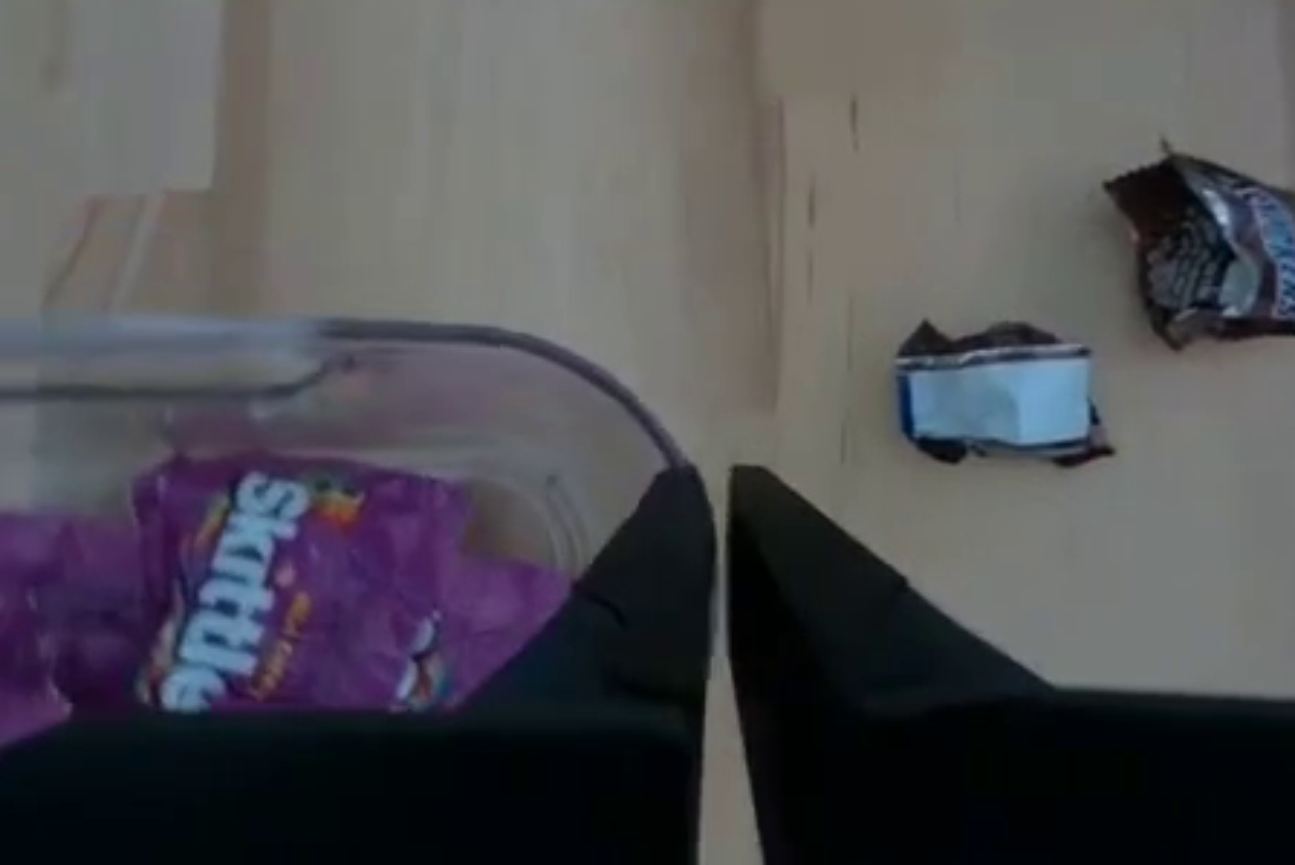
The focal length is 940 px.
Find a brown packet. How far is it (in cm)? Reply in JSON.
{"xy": [1218, 227], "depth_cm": 17.7}
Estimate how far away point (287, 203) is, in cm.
23.4
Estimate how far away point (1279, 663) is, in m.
0.187
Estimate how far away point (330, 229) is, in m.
0.231
